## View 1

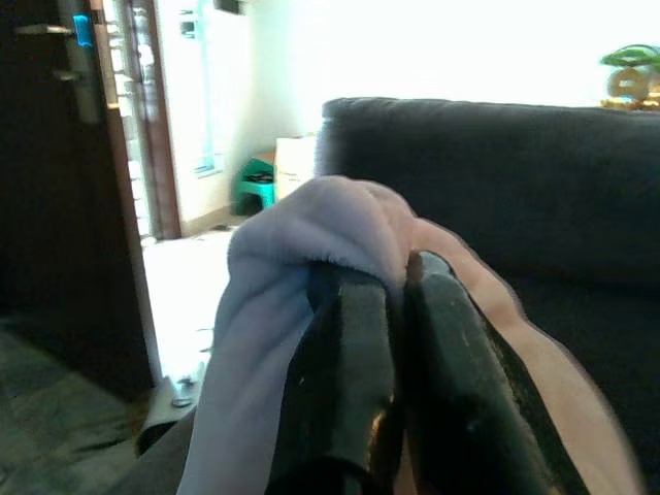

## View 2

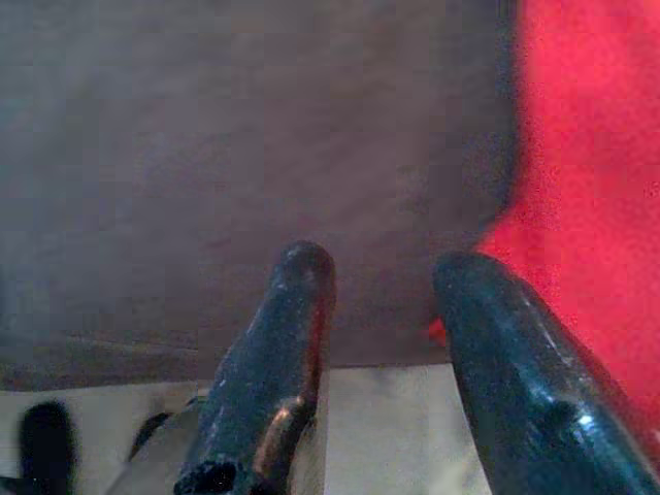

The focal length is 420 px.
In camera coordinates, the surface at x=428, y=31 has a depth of 23.2 cm.
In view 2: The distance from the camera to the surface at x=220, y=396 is 6.0 cm.
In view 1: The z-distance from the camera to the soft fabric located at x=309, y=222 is 9.4 cm.
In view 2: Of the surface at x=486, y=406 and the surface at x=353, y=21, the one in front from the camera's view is the surface at x=486, y=406.
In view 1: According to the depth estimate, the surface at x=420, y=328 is 6.6 cm from the camera.
